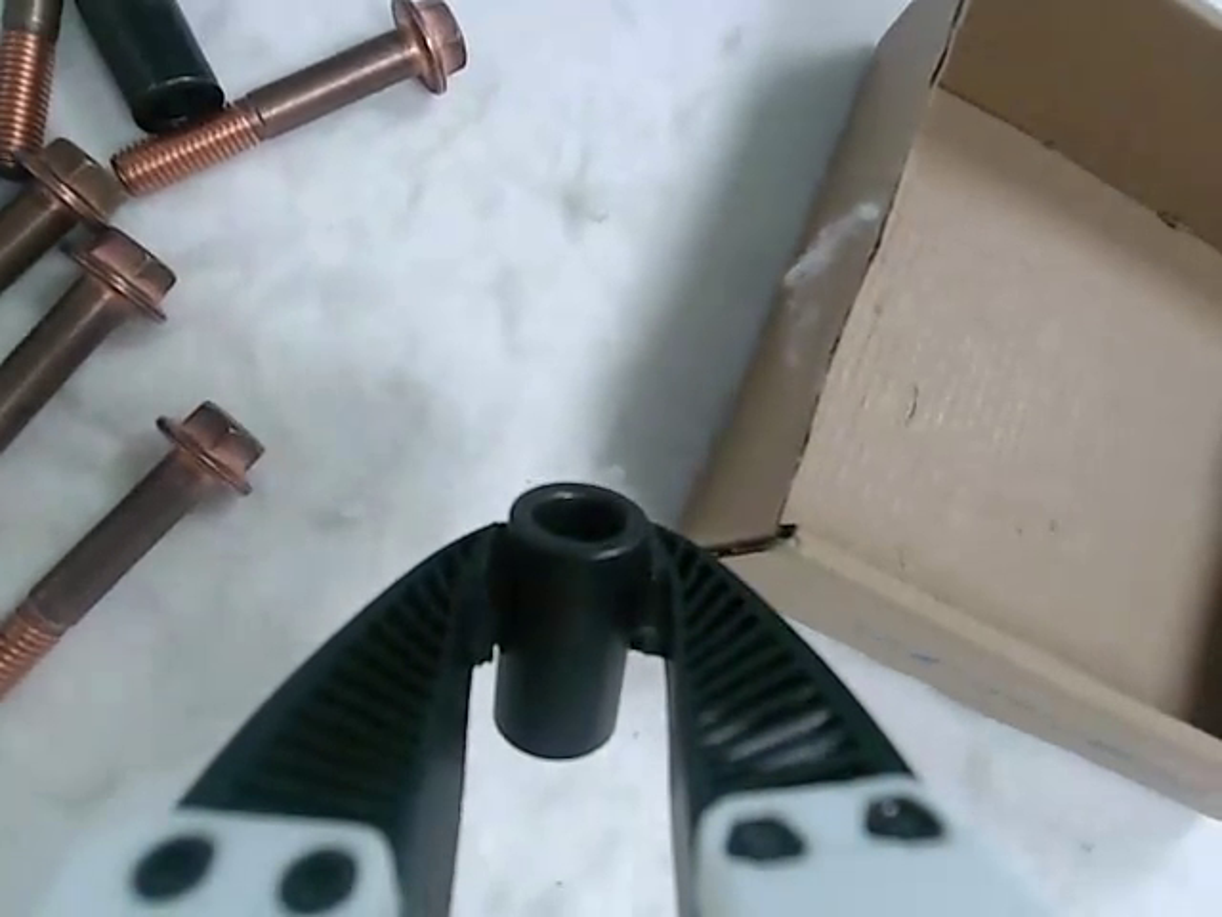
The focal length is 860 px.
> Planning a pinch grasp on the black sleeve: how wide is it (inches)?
0.8 inches.
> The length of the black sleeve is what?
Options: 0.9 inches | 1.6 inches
1.6 inches
